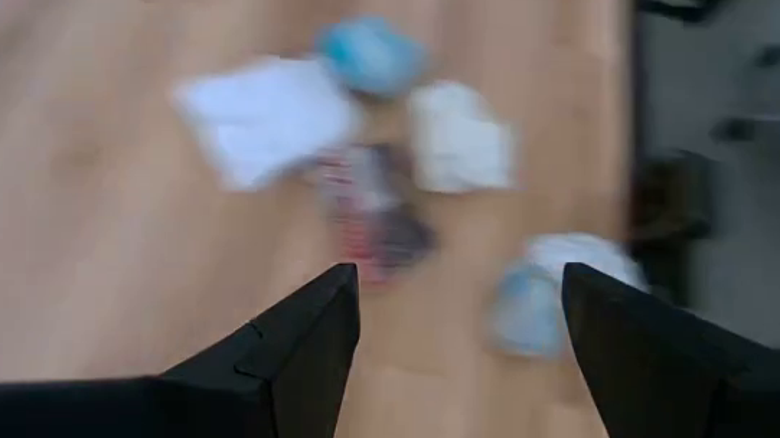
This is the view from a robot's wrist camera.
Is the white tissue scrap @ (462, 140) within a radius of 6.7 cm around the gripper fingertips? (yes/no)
no

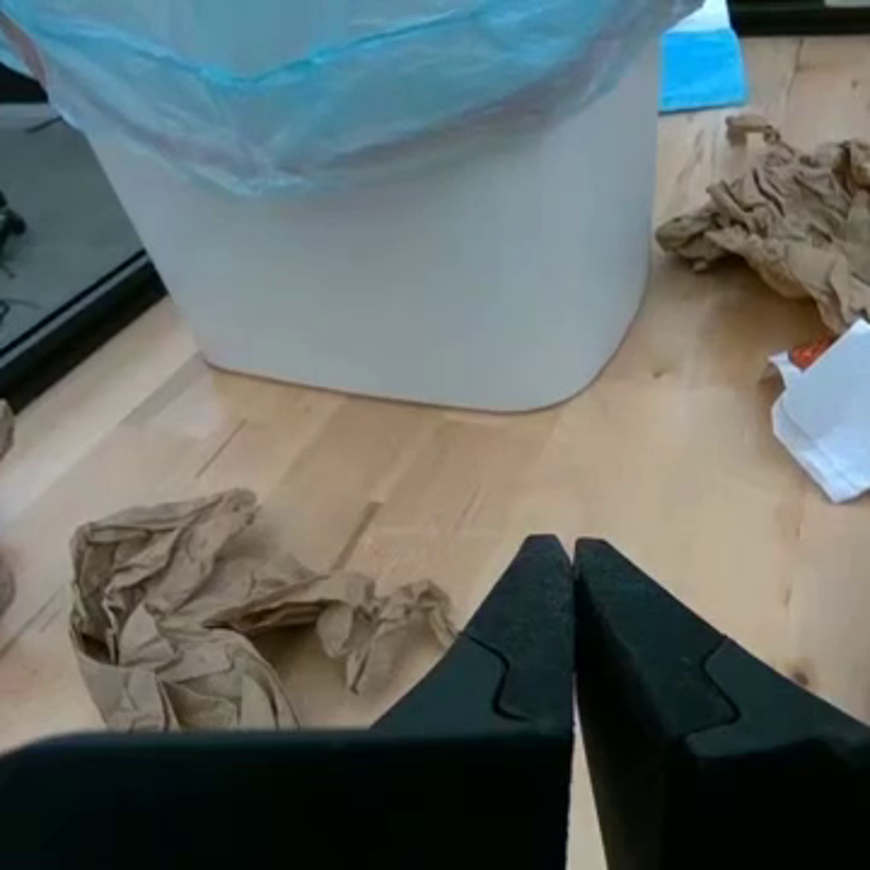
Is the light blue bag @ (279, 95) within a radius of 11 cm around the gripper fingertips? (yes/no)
no

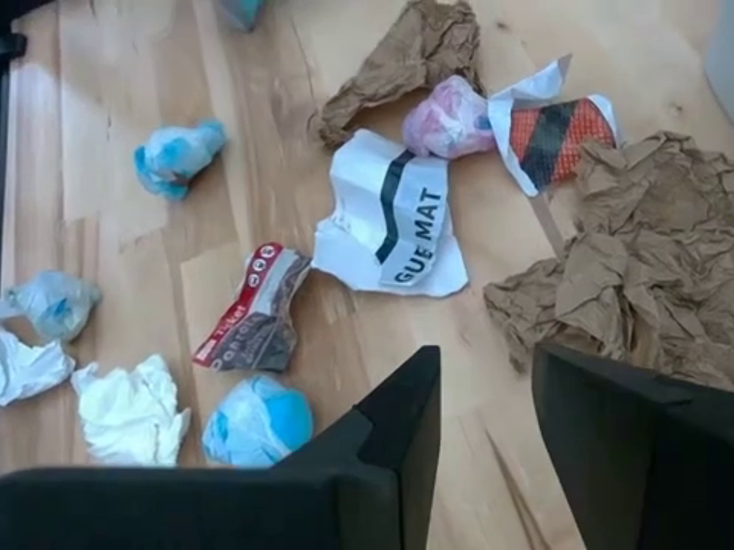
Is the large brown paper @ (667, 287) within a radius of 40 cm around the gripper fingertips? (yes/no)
yes

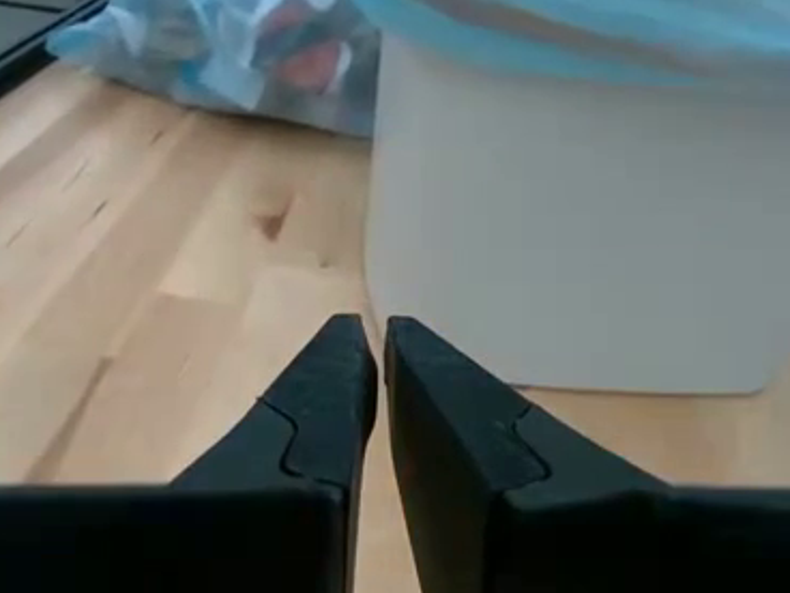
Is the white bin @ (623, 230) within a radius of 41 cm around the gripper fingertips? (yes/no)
yes

